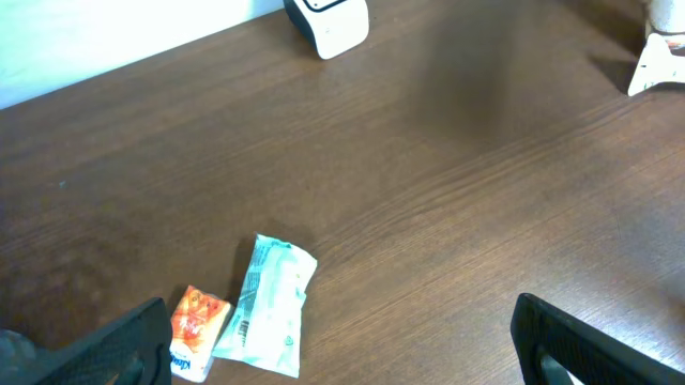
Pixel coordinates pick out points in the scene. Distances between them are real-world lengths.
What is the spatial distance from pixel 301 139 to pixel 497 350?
1.068 feet

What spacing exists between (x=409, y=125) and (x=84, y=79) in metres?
0.48

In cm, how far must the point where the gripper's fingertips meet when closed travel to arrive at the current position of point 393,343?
27.8

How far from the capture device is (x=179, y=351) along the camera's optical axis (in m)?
0.32

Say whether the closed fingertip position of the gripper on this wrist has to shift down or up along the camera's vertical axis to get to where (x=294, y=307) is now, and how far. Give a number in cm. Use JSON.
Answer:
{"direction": "down", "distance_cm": 7.5}

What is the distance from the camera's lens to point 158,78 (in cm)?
50.9

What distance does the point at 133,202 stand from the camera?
0.42 m

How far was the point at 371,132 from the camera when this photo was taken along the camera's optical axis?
0.46m

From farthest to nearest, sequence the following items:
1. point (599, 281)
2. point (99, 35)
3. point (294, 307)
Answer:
point (99, 35)
point (599, 281)
point (294, 307)

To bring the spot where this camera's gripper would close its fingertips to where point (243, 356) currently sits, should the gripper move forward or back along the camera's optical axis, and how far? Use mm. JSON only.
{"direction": "forward", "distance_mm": 224}

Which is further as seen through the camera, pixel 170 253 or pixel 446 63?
pixel 446 63

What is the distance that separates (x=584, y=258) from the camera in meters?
0.38

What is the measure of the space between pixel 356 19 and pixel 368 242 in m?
0.32

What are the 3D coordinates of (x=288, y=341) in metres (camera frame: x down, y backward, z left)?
(0.139, -0.324, 0.052)

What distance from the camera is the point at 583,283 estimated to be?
1.193ft

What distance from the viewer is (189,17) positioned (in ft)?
1.69

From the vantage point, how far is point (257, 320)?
1.053 feet

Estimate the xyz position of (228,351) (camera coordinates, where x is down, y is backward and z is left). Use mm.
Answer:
(146, -319, 106)

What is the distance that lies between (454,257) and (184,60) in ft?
1.56

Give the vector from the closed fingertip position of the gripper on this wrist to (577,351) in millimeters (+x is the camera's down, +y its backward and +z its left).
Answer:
(-1, 25, -49)

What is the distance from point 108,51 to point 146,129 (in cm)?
14.5

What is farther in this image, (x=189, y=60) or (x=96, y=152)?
(x=189, y=60)

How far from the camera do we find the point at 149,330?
0.09 m

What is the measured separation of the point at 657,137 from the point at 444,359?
1.307ft

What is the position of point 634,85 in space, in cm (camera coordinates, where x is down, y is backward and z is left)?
(-14.5, -46.0, -38.9)

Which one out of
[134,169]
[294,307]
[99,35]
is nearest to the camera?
[294,307]

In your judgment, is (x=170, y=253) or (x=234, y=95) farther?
(x=234, y=95)
